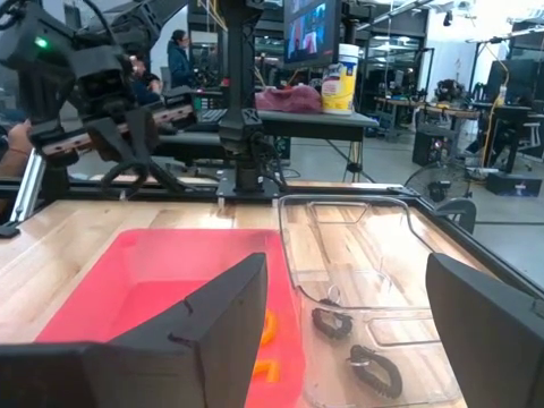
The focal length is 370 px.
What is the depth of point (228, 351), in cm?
7.0
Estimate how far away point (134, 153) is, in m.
0.414
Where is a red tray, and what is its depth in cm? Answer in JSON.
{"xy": [158, 262], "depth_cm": 44.3}
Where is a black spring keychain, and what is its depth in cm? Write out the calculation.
Location: (362, 357)
Opposite edges: (350, 351), (401, 390)
Apparent size = √((401 - 350)² + (390 - 351)²) = 64 px
Real size ≈ 6.0 cm
Depth = focal length × real size / apparent size = 370 × 6.0 / 64 = 34.7 cm
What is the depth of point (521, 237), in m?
2.847
